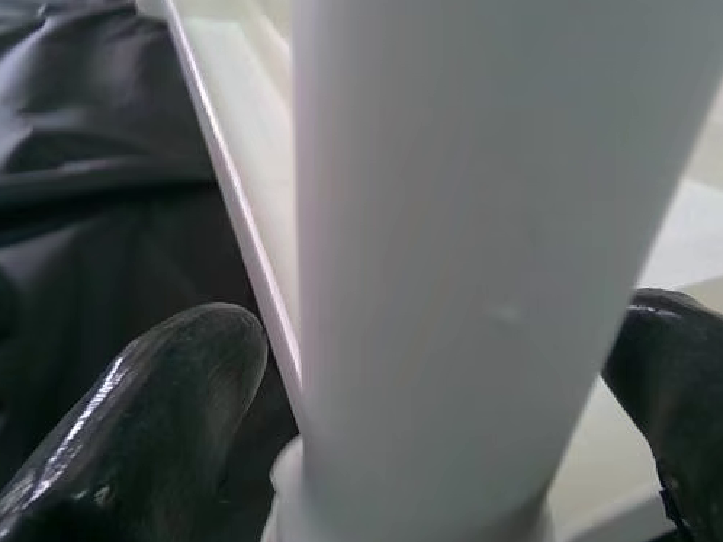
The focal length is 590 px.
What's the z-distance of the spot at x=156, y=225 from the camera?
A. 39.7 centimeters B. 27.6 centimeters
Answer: B
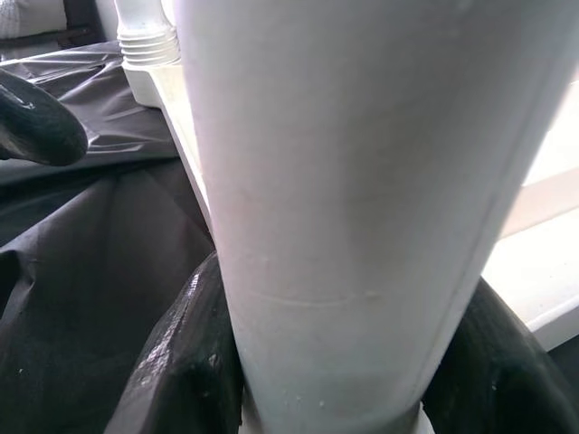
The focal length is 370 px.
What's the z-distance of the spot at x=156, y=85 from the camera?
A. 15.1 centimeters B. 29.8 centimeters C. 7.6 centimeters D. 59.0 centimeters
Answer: B
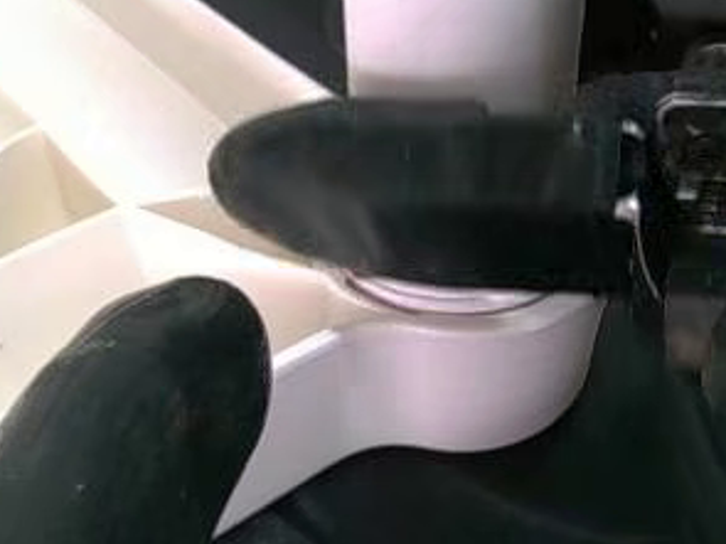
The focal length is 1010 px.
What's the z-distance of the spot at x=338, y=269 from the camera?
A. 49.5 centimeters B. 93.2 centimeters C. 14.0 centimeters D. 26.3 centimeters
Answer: C
